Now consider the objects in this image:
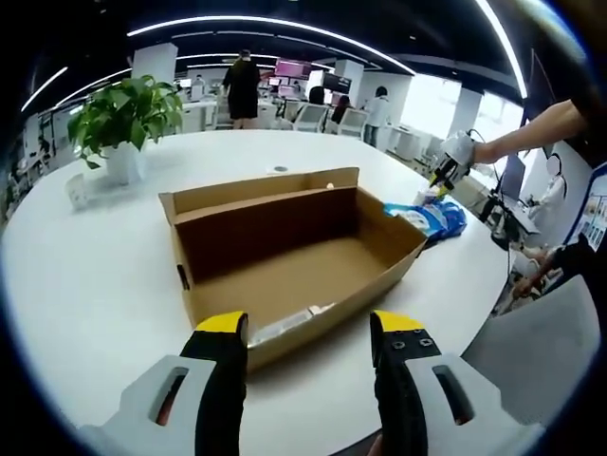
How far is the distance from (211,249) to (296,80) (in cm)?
375.5

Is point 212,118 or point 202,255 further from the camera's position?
point 212,118

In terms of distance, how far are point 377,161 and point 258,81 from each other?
2.38m

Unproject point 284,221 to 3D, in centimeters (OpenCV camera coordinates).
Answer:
(-3.8, -0.6, 27.9)

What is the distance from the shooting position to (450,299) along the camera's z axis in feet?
0.89

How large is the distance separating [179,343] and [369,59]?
680.1 cm

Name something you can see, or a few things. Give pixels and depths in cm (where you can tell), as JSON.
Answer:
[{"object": "potted plant", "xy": [123, 114]}, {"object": "blue packs", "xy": [427, 218], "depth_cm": 42.3}, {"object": "open cardboard shoe box", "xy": [294, 249], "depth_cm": 31.1}, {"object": "small silvery packet", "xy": [285, 324]}]

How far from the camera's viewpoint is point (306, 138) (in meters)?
0.96

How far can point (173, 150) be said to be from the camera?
0.60m

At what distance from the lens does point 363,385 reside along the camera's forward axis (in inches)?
6.38

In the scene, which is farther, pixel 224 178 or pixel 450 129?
pixel 450 129

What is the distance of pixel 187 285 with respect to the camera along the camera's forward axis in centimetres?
14.6

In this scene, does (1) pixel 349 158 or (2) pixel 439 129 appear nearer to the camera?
(1) pixel 349 158

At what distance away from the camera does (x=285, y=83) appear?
2821 mm

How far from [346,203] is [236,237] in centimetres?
19.1

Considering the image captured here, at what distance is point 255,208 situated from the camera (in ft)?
0.78

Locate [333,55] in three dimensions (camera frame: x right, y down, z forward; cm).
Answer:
(70.6, -537.3, 459.0)

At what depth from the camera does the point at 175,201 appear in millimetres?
293
